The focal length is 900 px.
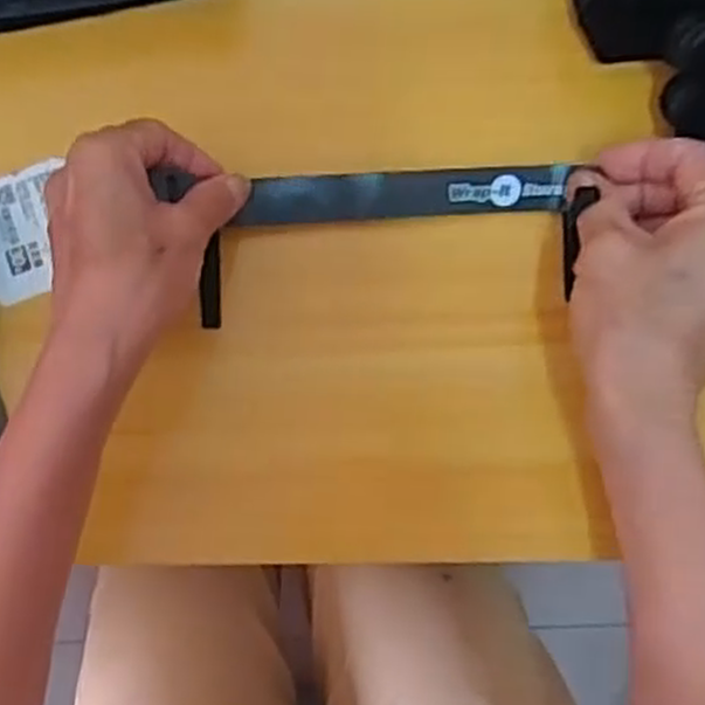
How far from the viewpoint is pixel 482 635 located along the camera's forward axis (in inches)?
18.50

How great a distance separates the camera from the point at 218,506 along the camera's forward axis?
49.0 centimetres

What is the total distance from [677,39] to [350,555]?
0.279m

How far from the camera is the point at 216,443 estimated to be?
19.13 inches

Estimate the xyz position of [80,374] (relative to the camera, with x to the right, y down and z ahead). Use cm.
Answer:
(-9.6, 0.9, 30.7)

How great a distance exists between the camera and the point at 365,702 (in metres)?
0.483

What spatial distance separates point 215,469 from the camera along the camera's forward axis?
0.487 meters

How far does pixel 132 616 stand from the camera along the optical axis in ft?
1.574

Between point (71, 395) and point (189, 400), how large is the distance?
178 mm

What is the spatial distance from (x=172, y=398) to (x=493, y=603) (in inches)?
8.03

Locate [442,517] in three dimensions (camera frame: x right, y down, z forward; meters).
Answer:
(0.044, 0.087, 0.468)

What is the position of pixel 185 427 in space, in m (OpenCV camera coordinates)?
(-0.093, 0.042, 0.484)

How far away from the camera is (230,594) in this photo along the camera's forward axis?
1.603 feet

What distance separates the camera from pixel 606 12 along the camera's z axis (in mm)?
431

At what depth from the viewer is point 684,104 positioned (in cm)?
42.1
